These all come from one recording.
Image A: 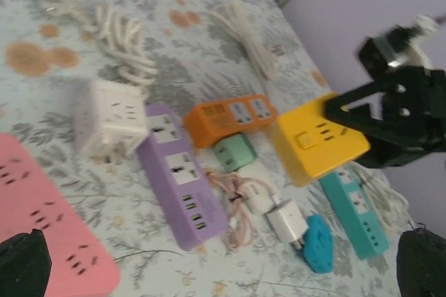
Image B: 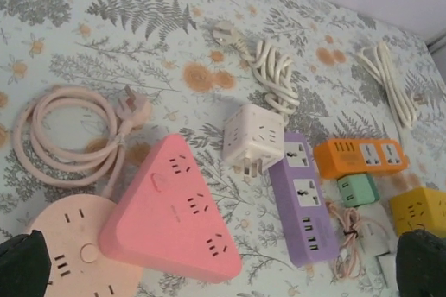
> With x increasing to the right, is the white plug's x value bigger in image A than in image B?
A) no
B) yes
A
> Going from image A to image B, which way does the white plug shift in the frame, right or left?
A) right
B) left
A
